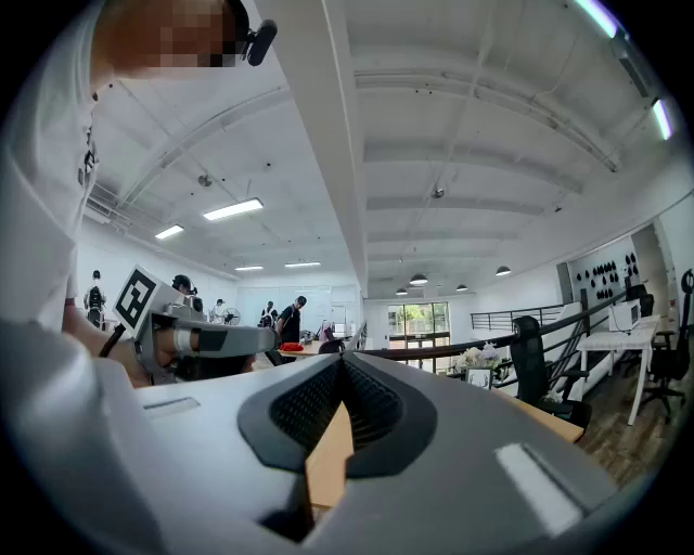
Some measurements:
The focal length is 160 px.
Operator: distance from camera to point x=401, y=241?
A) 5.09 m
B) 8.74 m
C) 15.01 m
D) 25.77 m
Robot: A)
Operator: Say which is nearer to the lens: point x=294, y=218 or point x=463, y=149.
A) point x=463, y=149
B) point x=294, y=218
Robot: A)
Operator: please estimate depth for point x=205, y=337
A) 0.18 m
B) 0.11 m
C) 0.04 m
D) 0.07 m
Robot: B)
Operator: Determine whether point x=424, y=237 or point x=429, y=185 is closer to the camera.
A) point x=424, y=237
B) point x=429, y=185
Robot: B)
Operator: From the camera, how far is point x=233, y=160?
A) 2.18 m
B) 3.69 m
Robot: A)
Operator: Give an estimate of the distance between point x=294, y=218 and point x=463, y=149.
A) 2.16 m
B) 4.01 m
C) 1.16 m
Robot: B)
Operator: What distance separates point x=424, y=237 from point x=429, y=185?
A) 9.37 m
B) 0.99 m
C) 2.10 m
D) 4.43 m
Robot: C)
